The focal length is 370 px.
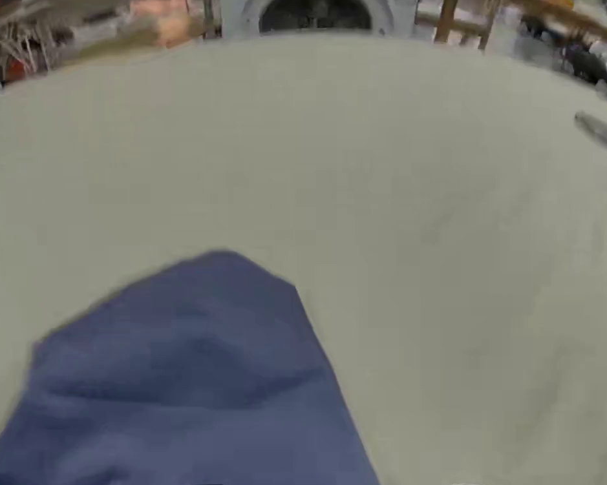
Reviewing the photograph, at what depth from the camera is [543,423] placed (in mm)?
146

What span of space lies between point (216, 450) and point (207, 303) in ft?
0.269

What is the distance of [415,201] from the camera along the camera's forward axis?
271mm

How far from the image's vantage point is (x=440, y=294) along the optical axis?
0.207 metres

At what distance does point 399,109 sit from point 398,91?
0.197 feet

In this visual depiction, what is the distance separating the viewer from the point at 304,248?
234 mm

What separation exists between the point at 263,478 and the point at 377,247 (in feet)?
0.510

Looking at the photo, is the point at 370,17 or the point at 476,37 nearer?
the point at 370,17

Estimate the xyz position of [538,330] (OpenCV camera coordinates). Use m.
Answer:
(0.143, 0.047, 0.188)

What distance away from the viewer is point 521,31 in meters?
4.608

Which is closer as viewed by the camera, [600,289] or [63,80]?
[600,289]

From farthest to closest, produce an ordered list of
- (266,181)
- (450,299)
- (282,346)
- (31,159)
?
(31,159) → (266,181) → (450,299) → (282,346)

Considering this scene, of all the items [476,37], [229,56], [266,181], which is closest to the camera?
[266,181]

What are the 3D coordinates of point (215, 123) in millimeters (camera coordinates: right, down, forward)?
(-90, -125, 366)

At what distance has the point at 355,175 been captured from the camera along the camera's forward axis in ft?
0.961

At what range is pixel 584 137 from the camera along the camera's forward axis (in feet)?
1.347

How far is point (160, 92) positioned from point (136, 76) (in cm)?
12.6

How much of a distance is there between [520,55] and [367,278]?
5591 mm

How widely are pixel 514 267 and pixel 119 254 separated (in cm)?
27.0

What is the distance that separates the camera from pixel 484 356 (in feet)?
0.580

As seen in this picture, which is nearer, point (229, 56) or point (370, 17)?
point (229, 56)

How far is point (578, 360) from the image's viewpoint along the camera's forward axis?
172 millimetres

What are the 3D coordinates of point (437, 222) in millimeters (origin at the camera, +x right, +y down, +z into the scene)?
(95, -17, 254)
